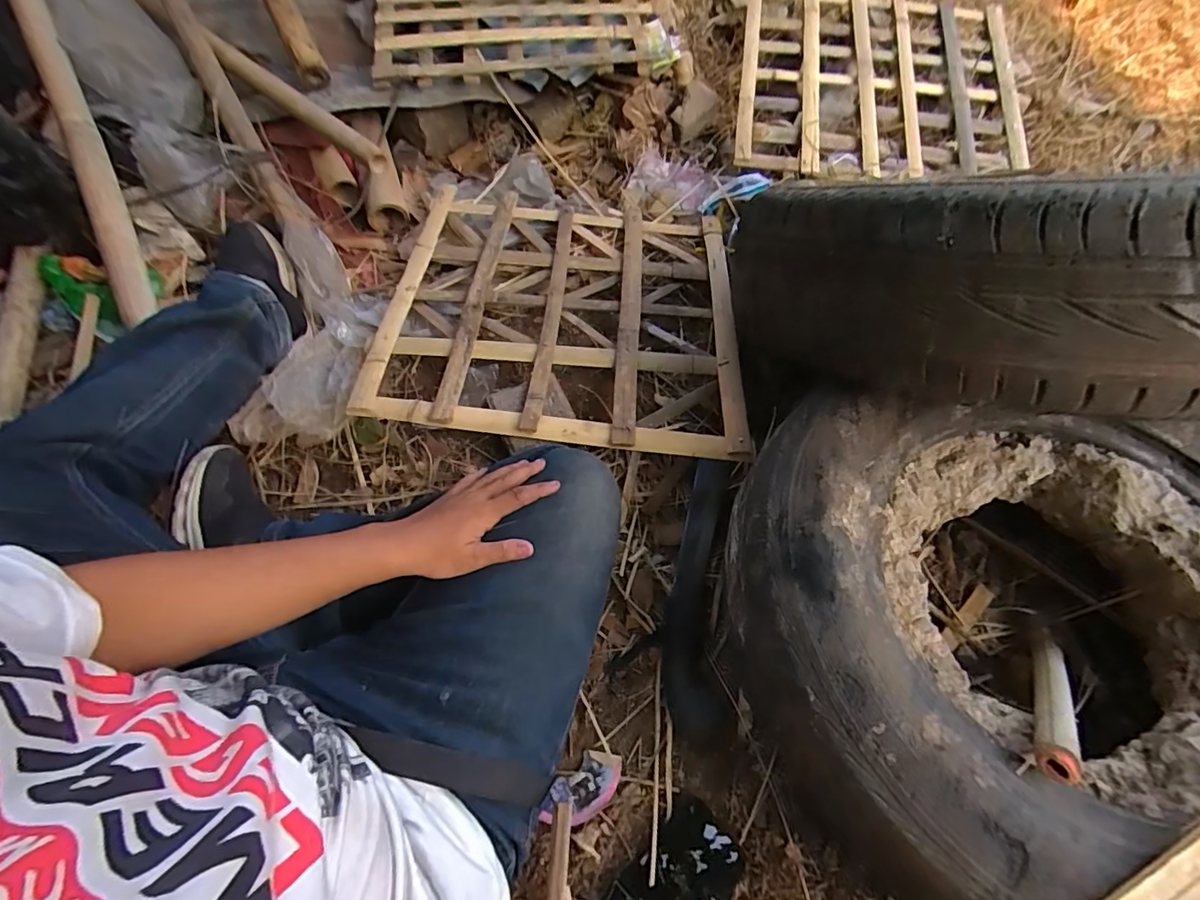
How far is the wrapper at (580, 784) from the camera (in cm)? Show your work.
Edges: (543, 823), (620, 756)
Physical size ~ 10.3 cm
Apparent size = sqrt((620 - 543)**2 + (823 - 756)**2) = 102 px
Focal length ~ 520 px
Depth = focal length * physical size / apparent size = 520 * 10.3 / 102 = 52.5 cm
